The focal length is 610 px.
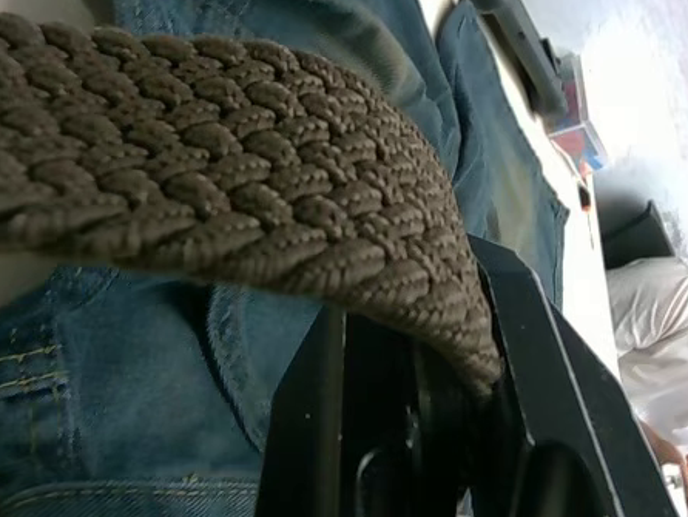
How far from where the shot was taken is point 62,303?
140mm

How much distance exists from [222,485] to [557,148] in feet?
2.14

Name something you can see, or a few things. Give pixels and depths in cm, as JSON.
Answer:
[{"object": "braided belt", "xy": [188, 161], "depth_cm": 5.6}]

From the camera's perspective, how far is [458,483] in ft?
0.21

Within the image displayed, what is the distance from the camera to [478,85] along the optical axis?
458 mm

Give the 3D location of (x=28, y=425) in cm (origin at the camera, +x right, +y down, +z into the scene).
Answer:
(-6.4, 3.4, 13.2)

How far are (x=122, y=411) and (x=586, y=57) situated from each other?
713mm

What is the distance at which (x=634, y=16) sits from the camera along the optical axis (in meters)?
0.65

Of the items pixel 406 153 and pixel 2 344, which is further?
pixel 2 344

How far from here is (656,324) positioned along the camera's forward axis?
0.97m

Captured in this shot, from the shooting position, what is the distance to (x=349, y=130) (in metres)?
0.06

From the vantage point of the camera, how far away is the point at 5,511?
12.1 centimetres

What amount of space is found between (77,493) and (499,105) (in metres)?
0.46

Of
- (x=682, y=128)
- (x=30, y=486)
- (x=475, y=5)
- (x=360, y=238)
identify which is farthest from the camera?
(x=682, y=128)

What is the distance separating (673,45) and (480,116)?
39.5 cm

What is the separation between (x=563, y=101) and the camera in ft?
2.15

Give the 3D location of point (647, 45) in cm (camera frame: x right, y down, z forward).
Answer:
(36.2, -25.5, 68.2)

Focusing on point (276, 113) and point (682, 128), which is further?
point (682, 128)
